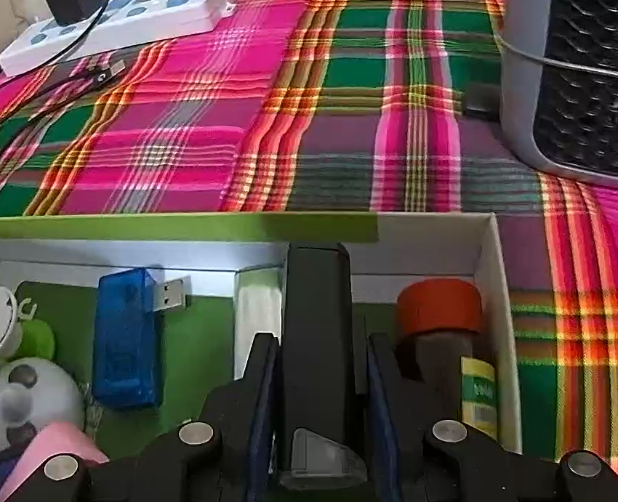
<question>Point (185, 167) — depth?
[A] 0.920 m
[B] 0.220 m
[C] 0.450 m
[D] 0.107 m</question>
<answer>[B]</answer>
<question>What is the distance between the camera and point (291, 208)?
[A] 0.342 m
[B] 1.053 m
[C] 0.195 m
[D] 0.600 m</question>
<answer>[C]</answer>
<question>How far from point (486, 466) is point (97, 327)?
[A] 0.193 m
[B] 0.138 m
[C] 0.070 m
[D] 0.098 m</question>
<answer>[B]</answer>
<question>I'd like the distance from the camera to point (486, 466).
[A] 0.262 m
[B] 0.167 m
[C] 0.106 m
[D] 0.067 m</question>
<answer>[D]</answer>
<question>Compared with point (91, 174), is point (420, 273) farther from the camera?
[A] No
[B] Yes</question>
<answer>[A]</answer>
